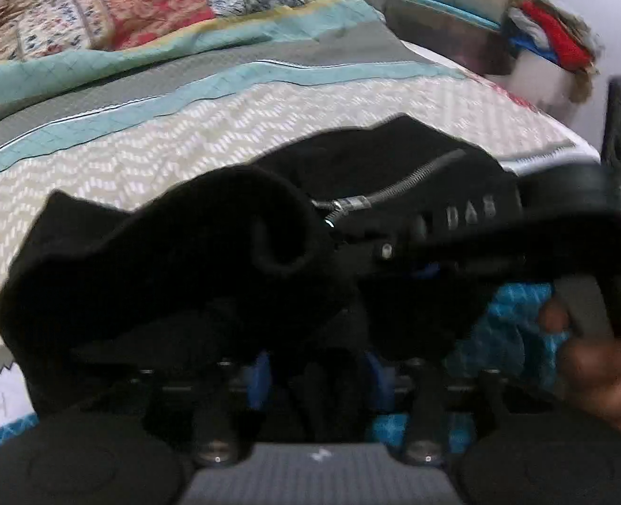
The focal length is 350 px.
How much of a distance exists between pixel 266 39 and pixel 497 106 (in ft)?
1.608

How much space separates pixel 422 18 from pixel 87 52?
81.8cm

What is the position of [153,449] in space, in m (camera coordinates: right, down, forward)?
(-0.030, 0.037, 0.055)

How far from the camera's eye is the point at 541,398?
70mm

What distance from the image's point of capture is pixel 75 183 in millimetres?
291

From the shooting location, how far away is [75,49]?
1.386 ft

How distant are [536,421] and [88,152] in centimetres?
43.5

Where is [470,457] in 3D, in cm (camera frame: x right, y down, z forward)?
(2.9, 3.8, 5.2)

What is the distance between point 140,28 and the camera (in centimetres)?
50.0

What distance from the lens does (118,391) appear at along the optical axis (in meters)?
0.078

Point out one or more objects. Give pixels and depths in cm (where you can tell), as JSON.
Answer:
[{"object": "silver zipper", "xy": [411, 180]}, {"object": "bed", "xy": [265, 128], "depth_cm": 36.8}]

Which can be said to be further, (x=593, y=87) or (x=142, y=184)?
(x=593, y=87)

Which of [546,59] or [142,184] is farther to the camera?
[546,59]

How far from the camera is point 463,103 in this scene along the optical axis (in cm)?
50.7

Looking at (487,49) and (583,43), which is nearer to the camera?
(583,43)

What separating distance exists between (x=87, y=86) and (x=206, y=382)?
584 millimetres

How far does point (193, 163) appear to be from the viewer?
31.5 centimetres

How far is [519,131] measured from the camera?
0.460m
